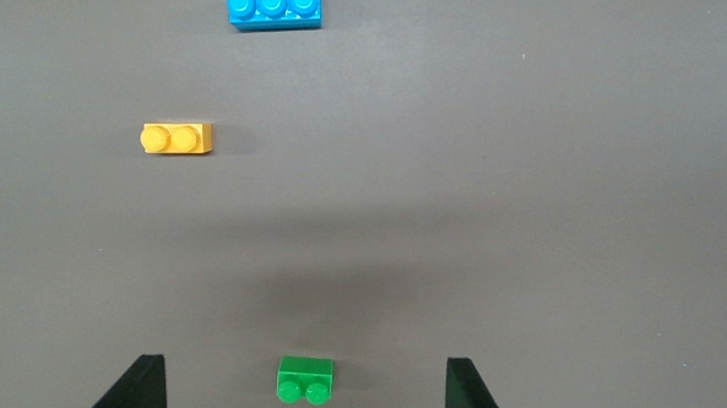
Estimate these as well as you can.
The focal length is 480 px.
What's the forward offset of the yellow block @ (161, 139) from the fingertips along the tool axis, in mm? About 333 mm.
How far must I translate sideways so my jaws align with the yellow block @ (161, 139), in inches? Left: 6.8 in.
